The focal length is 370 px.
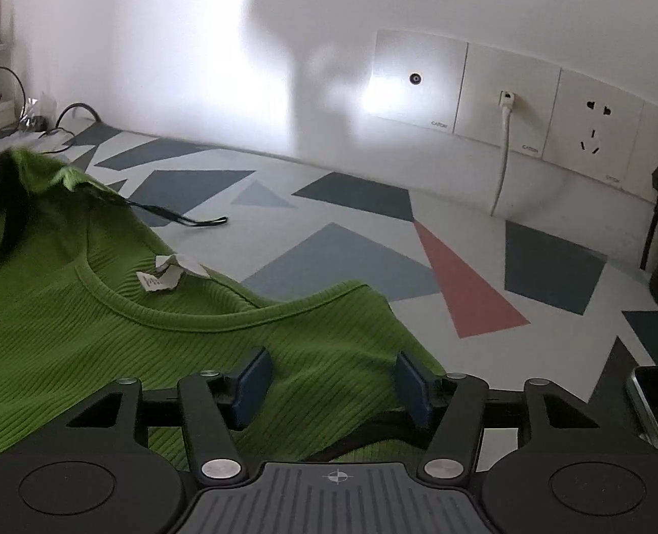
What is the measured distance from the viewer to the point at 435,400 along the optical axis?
0.306 feet

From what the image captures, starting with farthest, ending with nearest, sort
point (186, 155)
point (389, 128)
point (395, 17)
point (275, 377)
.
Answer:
point (186, 155), point (389, 128), point (395, 17), point (275, 377)

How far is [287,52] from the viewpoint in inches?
13.83

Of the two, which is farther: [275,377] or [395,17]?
[395,17]

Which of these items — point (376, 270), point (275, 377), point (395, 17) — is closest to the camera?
point (275, 377)

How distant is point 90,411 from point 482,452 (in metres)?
0.138

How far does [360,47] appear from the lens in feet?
1.044

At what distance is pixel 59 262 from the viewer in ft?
0.671

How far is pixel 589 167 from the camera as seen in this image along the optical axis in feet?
0.895

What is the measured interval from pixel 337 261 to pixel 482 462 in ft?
0.510

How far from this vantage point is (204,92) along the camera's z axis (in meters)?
0.419

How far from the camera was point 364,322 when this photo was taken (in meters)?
0.183

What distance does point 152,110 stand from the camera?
47.0cm

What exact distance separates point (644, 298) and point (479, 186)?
186 millimetres

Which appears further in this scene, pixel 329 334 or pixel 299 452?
pixel 329 334

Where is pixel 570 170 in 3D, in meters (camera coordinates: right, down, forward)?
(0.218, -0.088, 0.285)

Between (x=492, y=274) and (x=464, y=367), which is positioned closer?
(x=464, y=367)

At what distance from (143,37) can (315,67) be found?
285 mm

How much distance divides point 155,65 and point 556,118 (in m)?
0.489

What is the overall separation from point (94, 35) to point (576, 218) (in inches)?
28.44

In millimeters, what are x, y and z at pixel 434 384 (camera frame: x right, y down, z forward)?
(29, 33, 99)

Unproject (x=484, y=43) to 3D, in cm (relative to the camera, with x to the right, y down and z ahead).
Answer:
(13.4, -19.4, 26.8)

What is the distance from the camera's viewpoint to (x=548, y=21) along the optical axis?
0.756 feet
